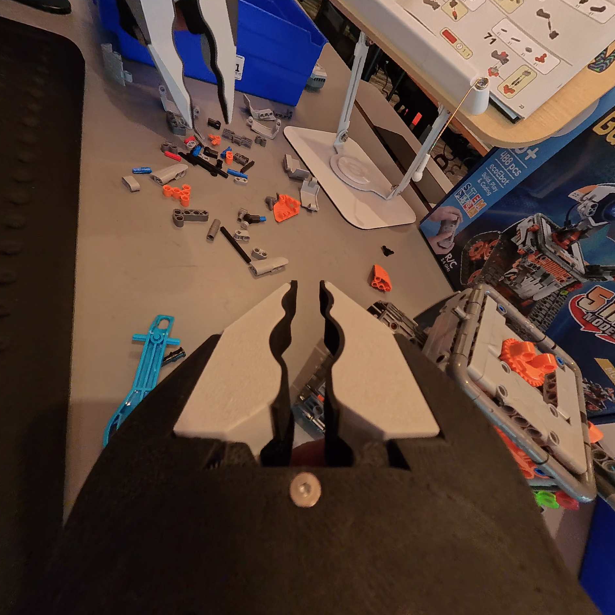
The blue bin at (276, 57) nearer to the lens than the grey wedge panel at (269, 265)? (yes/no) no
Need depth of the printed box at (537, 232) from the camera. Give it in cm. 30cm
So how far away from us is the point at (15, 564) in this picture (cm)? 11cm
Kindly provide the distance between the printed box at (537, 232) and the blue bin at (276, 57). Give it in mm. 437mm
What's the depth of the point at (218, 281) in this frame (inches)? 9in
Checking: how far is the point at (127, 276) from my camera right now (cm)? 20cm
